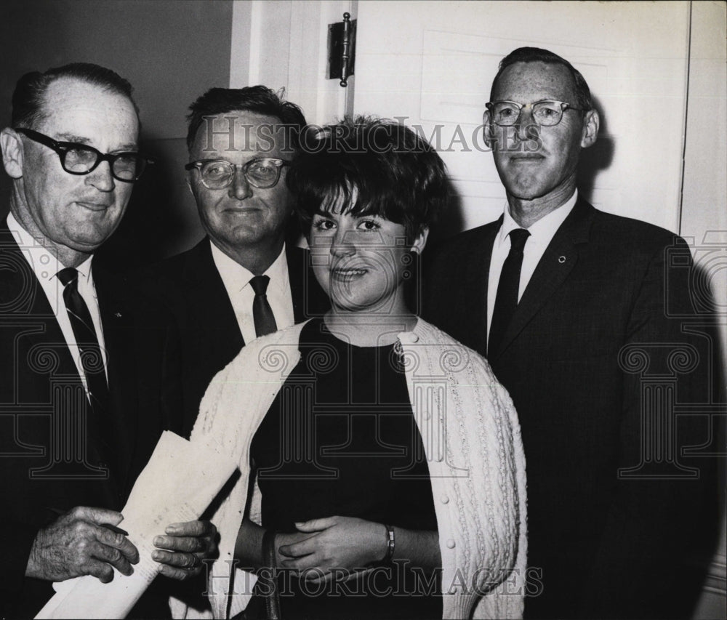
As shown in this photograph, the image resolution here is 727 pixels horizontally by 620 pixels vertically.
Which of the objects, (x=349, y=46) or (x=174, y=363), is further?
(x=349, y=46)

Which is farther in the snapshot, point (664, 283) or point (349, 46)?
point (349, 46)

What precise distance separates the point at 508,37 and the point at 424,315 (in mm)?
664

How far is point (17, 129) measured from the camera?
1.39m

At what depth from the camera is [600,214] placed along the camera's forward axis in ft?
5.08

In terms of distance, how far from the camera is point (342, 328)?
1446mm

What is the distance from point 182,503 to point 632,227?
961 mm

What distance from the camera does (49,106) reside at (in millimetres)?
1381

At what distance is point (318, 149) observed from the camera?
4.86ft

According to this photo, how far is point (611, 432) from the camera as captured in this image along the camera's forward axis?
1494 mm

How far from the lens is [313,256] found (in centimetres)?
146

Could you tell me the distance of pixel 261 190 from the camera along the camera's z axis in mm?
1505

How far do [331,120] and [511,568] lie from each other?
0.99 metres

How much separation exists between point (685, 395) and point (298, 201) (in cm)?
82

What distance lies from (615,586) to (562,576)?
0.31 ft

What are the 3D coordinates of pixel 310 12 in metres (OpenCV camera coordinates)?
(-0.12, -0.67, 1.80)

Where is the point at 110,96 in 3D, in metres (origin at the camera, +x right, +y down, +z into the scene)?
(-0.44, -0.38, 1.41)

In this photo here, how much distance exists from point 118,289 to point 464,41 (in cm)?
91

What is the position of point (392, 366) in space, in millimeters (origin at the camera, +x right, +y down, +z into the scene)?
(52, 101, 1434)

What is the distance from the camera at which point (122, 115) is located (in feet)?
4.65
